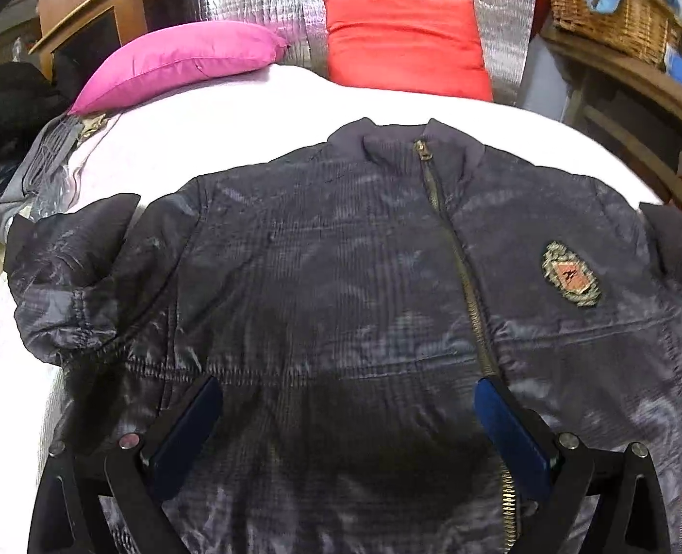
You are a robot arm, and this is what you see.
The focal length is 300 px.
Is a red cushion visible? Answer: Yes.
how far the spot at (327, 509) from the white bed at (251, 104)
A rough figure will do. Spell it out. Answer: Four hundred ninety-one millimetres.
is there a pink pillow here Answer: Yes.
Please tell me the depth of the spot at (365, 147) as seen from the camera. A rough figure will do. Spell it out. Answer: Two hundred sixty-eight millimetres.
